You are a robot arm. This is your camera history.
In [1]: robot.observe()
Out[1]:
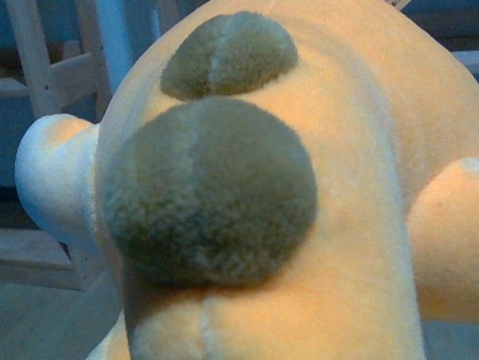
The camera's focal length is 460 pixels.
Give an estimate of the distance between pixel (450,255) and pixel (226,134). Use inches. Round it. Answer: 3 inches
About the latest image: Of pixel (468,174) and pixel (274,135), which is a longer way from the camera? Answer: Pixel (468,174)
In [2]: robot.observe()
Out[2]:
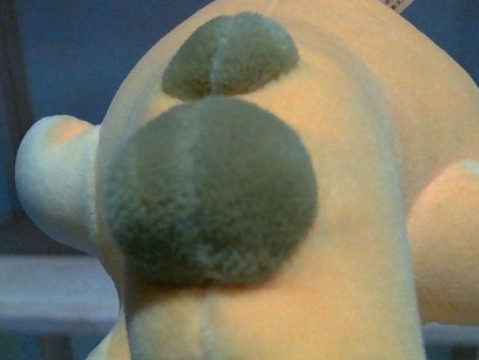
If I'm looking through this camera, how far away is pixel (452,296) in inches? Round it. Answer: 5 inches
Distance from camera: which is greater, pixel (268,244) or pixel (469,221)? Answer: Pixel (469,221)
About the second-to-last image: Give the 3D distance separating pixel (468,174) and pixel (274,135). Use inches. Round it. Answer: 3 inches
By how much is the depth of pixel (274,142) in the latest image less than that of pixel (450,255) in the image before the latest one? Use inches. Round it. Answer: 2 inches
